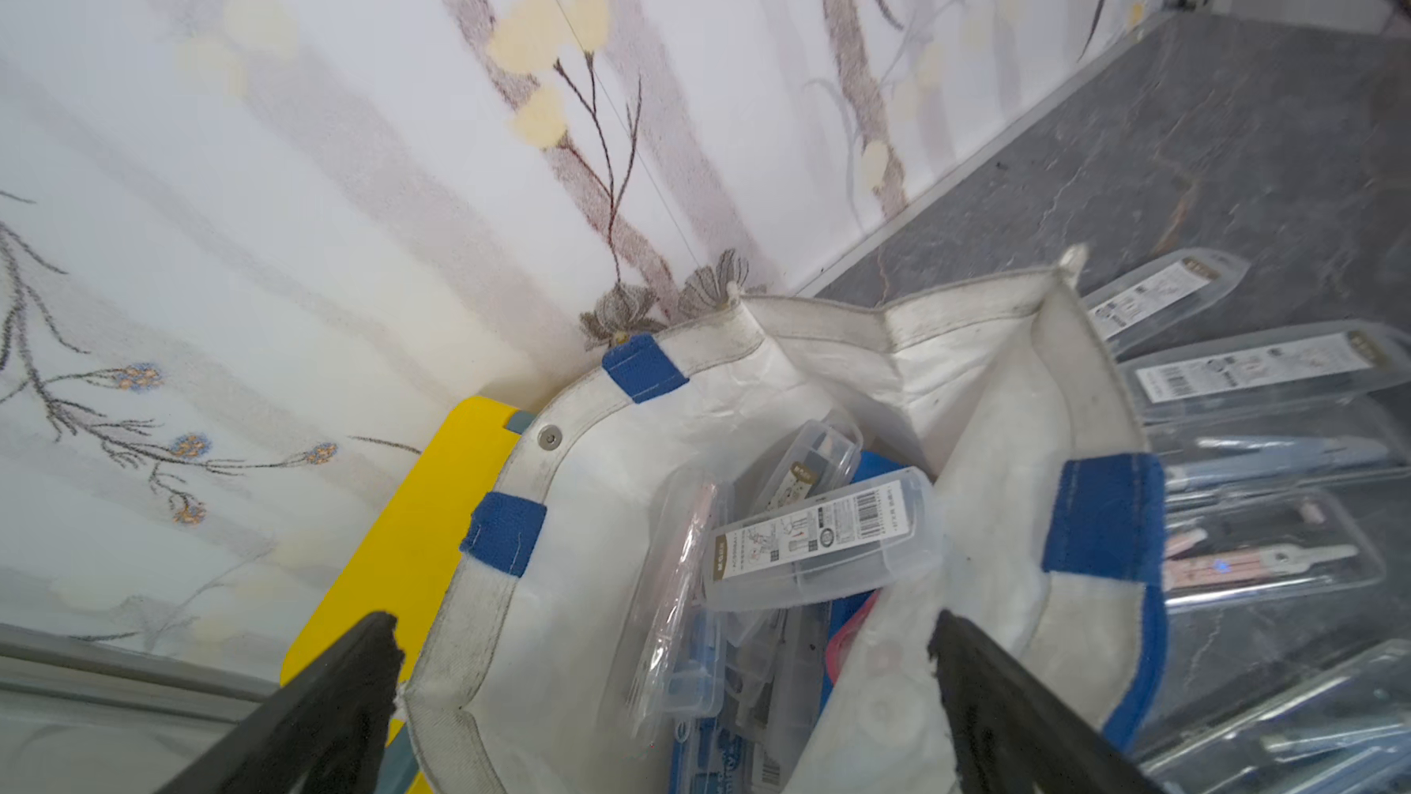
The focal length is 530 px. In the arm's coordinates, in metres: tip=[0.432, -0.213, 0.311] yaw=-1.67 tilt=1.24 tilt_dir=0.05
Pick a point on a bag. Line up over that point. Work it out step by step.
Bag: at (976, 378)
Spot straight below the gripper: (832, 749)
Offset right in the picture ≈ 0.094 m
Offset up in the picture ≈ 0.123 m
Picture right, in the arm's axes = (cos(yaw), sin(yaw)) = (cos(-1.67), sin(-1.67)) = (-0.099, -0.995)
Picture up, in the arm's axes = (-sin(yaw), cos(yaw)) = (0.995, -0.099)
Move = offset right × picture right + offset up × picture up = 0.094 × (-0.099, -0.995) + 0.123 × (0.995, -0.099) = (0.113, -0.106) m
New position = tip + move = (0.432, -0.213) + (0.113, -0.106) = (0.545, -0.319) m
Length of the move = √(0.113² + (-0.106)²) = 0.155 m
Lined up already (within 0.02 m)? 0.155 ≥ 0.02, so no
